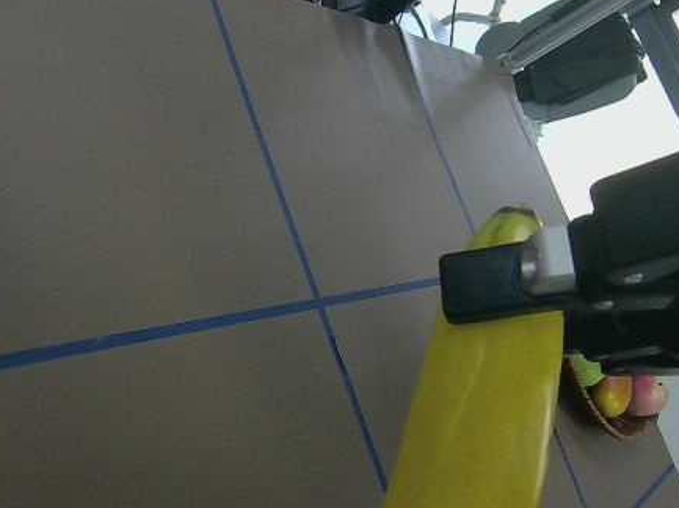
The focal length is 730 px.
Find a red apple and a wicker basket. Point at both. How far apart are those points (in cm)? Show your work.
Red apple: pixel (610, 395), depth ≈ 105.0 cm
Wicker basket: pixel (624, 427), depth ≈ 108.2 cm
Gap in the image plane ≈ 6.3 cm
Depth gap = 108.2 − 105.0 = 3.2 cm
Straight-line distance = √(gap in the image plane² + depth gap²) = √(6.3² + 3.2²) = 7.1 cm
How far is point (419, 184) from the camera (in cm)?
98.2
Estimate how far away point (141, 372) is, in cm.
55.8
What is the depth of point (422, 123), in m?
1.058
